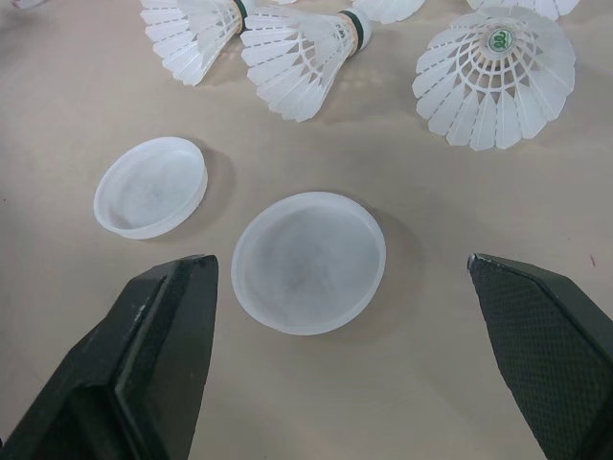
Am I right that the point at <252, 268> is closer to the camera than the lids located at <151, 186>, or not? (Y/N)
Y.
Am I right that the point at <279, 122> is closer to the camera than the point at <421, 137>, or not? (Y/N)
N.
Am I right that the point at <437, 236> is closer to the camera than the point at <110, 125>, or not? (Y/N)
Y.
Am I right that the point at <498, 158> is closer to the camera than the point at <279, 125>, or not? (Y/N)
Y.
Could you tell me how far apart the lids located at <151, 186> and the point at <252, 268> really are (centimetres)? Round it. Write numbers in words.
Nine centimetres.
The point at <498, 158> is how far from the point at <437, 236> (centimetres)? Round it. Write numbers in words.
Five centimetres.
